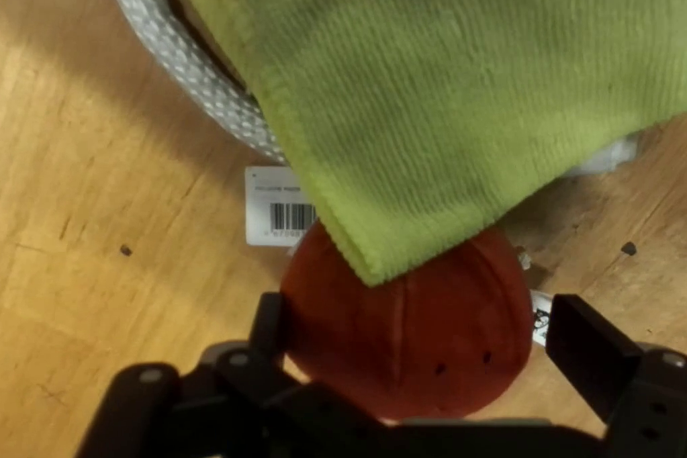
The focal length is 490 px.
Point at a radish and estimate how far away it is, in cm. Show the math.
Pixel: (424, 344)
Edge pixels: (289, 311), (531, 331)
Size in pixels = √((531 - 289)² + (331 - 311)²) = 243 px
True size ≈ 7.0 cm
Distance from the camera = focal length · true size / size in pixels = 490 · 7.0 / 243 = 14.1 cm
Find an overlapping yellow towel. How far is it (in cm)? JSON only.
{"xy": [444, 113], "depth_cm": 11.8}
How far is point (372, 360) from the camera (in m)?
0.133
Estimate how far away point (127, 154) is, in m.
0.178
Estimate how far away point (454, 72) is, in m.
0.116
